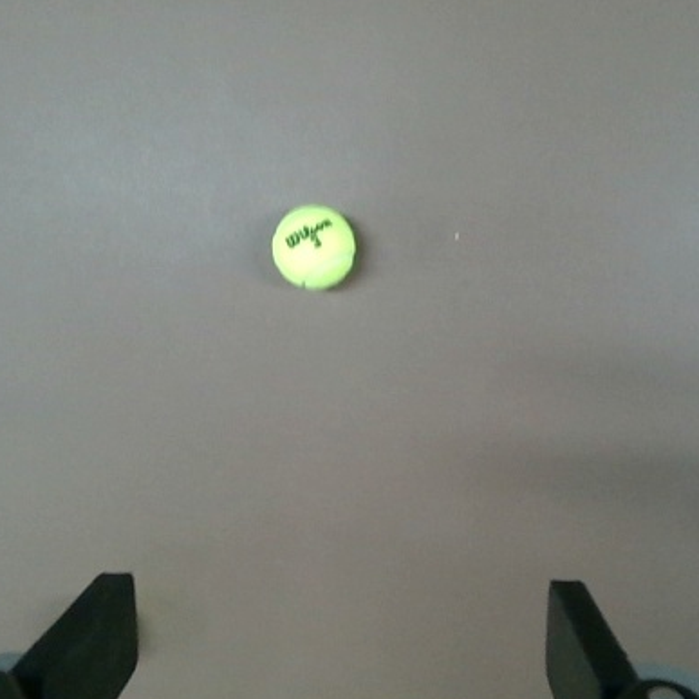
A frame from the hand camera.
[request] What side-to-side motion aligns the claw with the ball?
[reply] 1.9 inches left
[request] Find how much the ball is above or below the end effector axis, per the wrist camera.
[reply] 4.5 inches up
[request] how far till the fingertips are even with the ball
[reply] 16.2 inches
